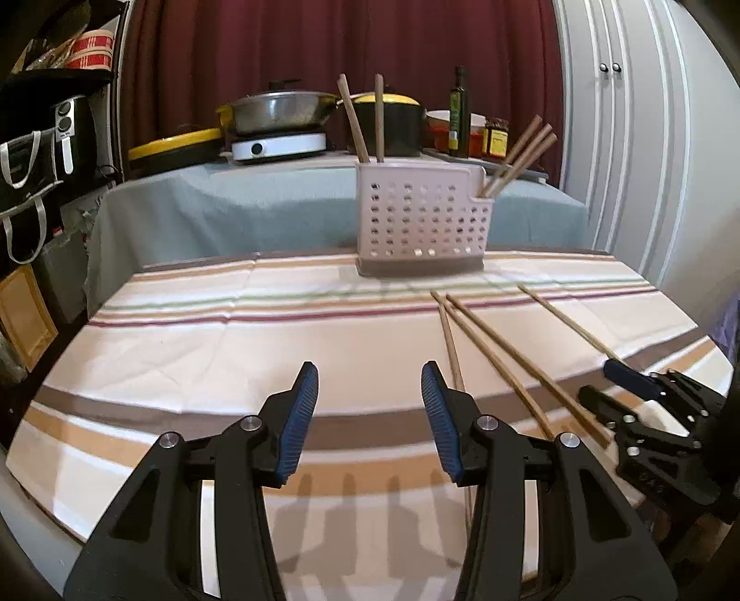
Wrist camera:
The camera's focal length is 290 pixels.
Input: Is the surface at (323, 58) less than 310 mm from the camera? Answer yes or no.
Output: No
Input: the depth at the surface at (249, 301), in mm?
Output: Somewhere near 322 mm.
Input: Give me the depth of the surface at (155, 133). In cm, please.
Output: Depth: 73 cm.
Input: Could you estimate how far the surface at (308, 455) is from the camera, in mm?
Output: Roughly 163 mm from the viewpoint.
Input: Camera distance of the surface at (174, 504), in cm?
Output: Depth: 4 cm.
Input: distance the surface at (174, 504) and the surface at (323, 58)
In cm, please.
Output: Looks like 118 cm.
